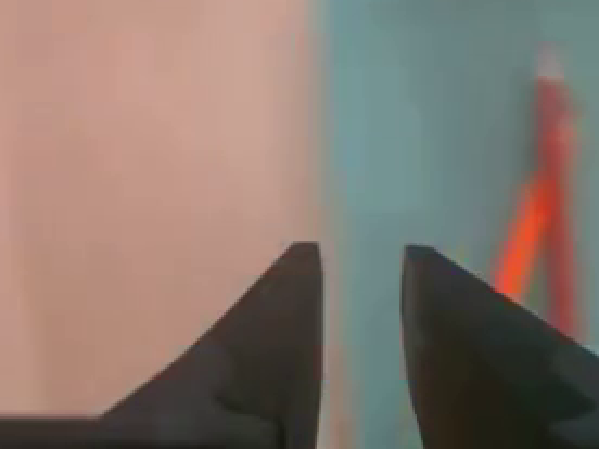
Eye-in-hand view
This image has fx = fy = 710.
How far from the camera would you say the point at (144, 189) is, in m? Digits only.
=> 0.241
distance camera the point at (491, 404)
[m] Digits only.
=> 0.074
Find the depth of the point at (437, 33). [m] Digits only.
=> 0.243
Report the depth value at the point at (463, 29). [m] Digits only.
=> 0.243
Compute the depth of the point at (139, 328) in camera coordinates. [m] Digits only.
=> 0.242
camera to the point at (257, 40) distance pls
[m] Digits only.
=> 0.241
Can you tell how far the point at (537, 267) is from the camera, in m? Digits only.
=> 0.245
